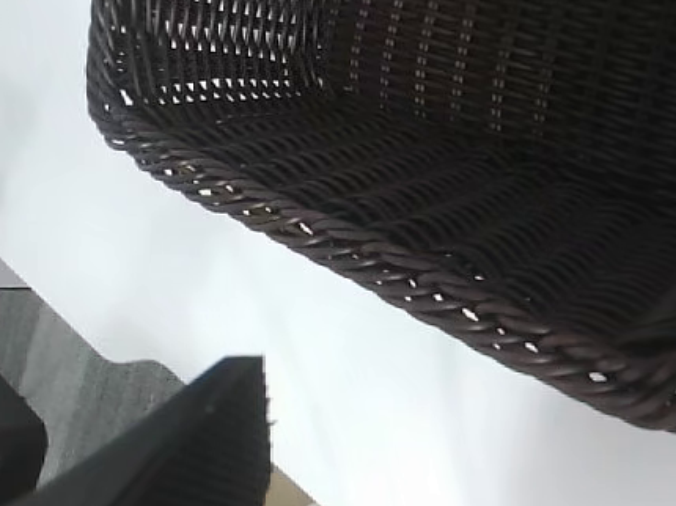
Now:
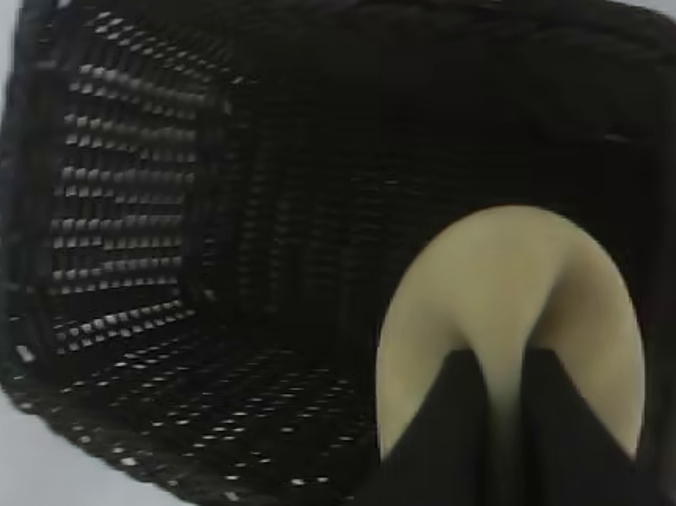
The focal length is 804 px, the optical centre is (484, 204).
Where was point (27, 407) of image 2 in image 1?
[118, 143]
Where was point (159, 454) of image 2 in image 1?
[245, 187]
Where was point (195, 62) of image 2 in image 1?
out of view
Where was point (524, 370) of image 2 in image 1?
on the gripper
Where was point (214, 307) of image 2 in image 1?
[323, 94]
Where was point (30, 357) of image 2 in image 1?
[131, 102]
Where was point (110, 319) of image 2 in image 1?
[216, 83]
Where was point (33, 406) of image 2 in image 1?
[125, 142]
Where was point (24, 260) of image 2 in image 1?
[133, 0]
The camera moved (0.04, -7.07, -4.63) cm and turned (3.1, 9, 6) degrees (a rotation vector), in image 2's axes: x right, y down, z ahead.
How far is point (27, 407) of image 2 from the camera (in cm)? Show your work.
Match in image 1: (118, 143)
Lens distortion: small
With the camera's turn undone = (118, 143) rotated by (-3.1, -9, -6) degrees = (-49, 232)
Parallax in y = 232 - 407 = -175 px
Pixels from centre = 232 - 204 = 28 px
Depth = (focal length · move down - pixels from centre · move ahead) / parallax = (804 · (-7.07) - 28 · (-4.63)) / (-175) = (-5684.28 - (-129.64)) / (-175) = -5554.64 / (-175) = 31.7 cm
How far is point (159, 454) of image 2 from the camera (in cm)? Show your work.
Match in image 1: (245, 187)
Lens distortion: small
With the camera's turn undone = (245, 187) rotated by (-3.1, -9, -6) degrees = (101, 264)
Parallax in y = 264 - 454 = -190 px
Pixels from centre = 264 - 204 = 60 px
Depth = (focal length · move down - pixels from centre · move ahead) / parallax = (804 · (-7.07) - 60 · (-4.63)) / (-190) = (-5684.28 - (-277.8)) / (-190) = -5406.48 / (-190) = 28.5 cm
